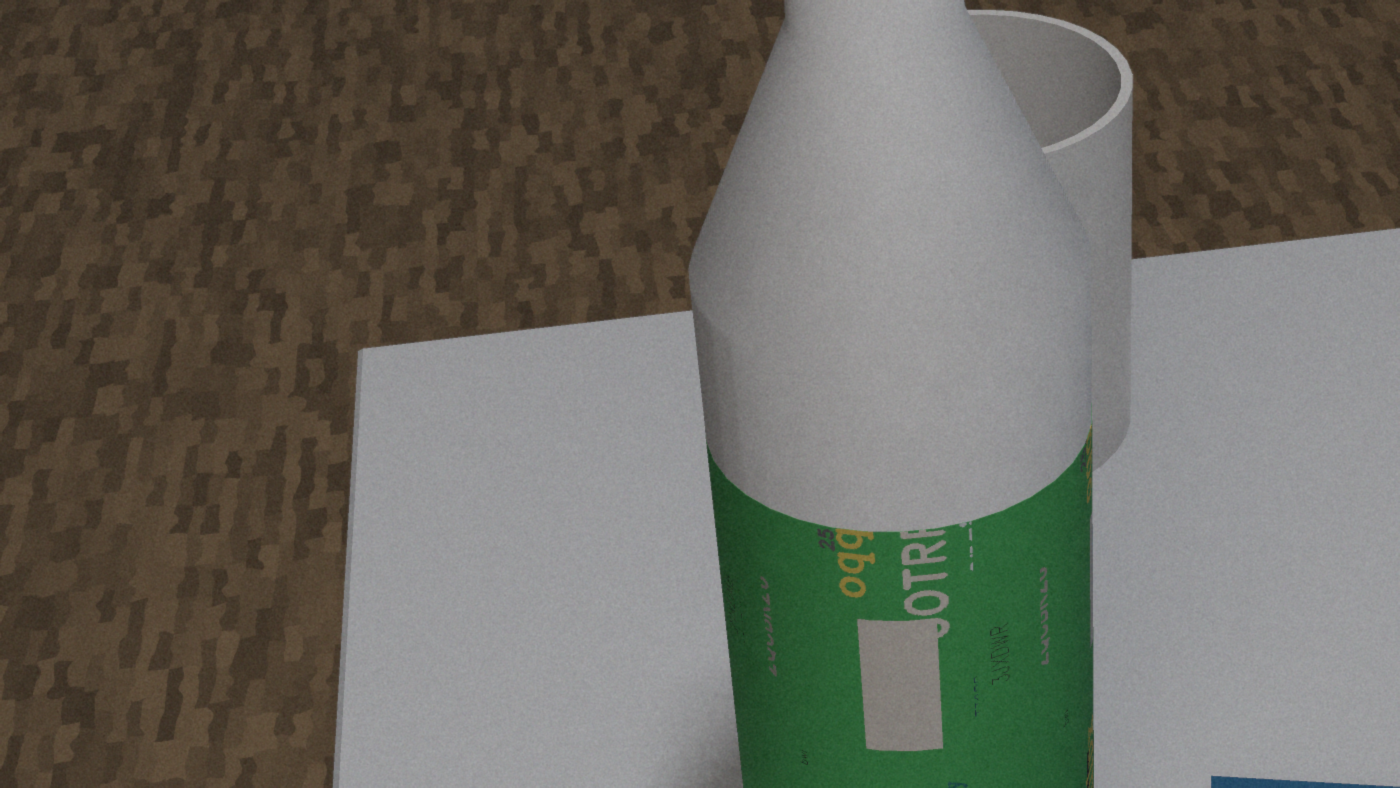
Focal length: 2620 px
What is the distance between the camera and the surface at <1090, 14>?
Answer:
About 299 centimeters.
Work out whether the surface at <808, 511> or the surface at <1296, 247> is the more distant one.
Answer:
Farther: the surface at <1296, 247>
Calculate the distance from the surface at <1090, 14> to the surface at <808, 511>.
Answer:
That's roughly 258 centimeters.
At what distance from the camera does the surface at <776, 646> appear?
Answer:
Approximately 51 centimeters.
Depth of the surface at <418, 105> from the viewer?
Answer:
About 296 centimeters.
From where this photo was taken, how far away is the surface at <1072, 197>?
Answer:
I'd estimate 69 centimeters.
